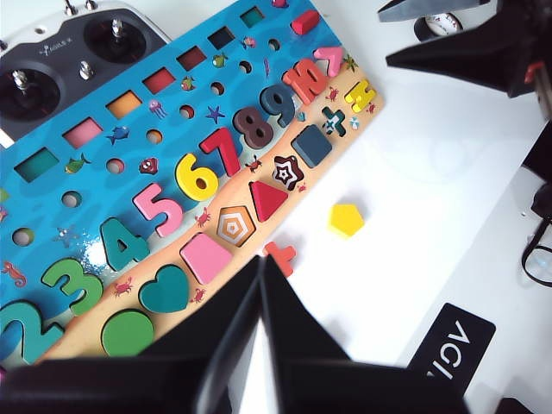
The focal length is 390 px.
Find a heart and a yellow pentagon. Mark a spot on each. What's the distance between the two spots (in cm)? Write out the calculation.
Heart: at (164, 295), depth ≈ 29.4 cm
Yellow pentagon: at (346, 219), depth ≈ 36.8 cm
Offset in the image plane ≈ 15.8 cm
Depth offset = 36.8 − 29.4 = 7.4 cm
Distance = √(offset in the image plane² + depth offset²) = √(15.8² + 7.4²) = 17.4 cm
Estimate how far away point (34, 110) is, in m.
0.30
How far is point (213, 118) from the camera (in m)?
0.34
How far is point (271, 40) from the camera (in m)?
0.39
